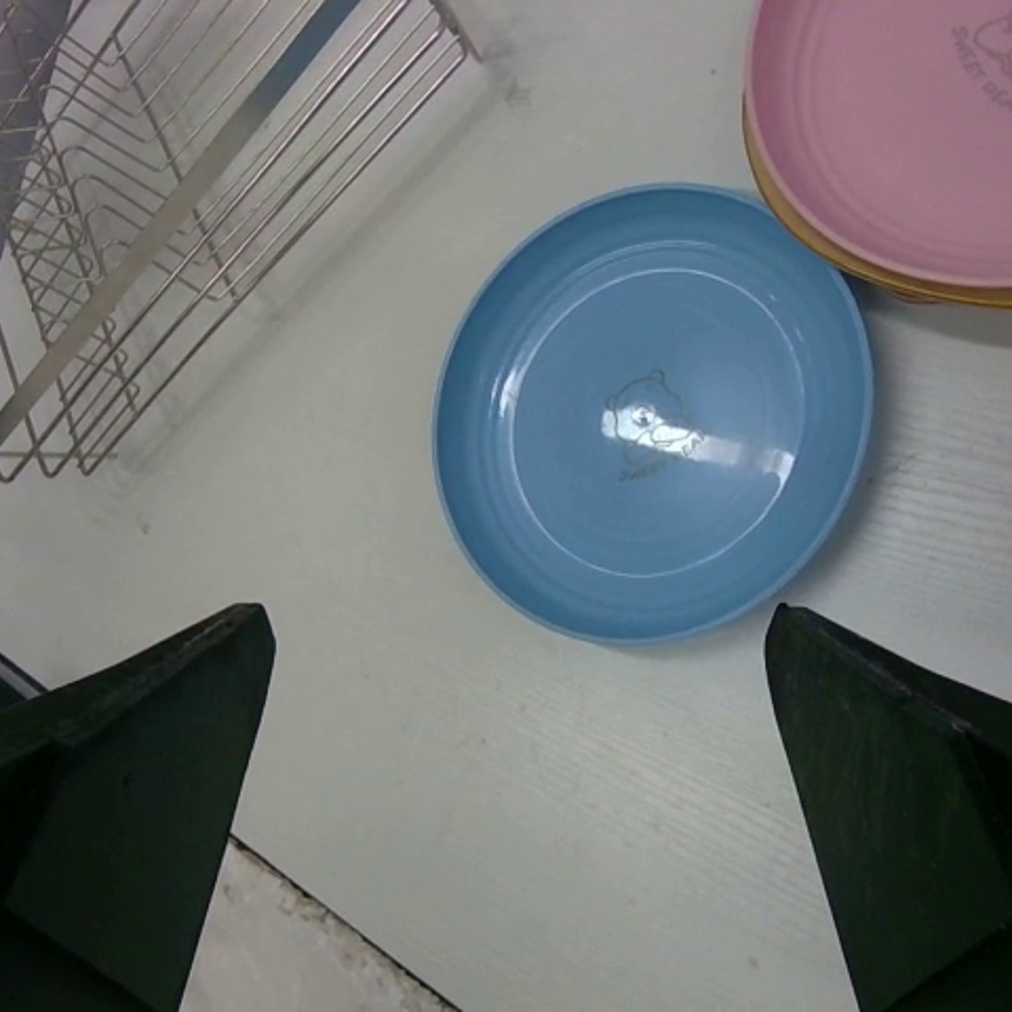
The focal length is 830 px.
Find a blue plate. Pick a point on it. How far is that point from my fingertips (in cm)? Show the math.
Where the fingertips would meet: pixel (513, 619), depth ~ 14.9 cm
Blue plate: pixel (654, 399), depth ~ 36.7 cm
Ahead = object depth - fingertip depth = 36.7 - 14.9 = 21.8 cm
Right of the fingertips ~ 6.2 cm
Down from the fingertips ~ -6.6 cm
Total distance = sqrt(ahead**2 + right**2 + down**2) = sqrt(21.8**2 + 6.2**2 + (-6.6)**2) = 23.6 cm
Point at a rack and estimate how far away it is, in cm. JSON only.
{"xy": [167, 142], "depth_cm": 57.0}
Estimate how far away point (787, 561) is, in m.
0.313
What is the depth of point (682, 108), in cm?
38.2
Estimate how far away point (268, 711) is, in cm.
46.7
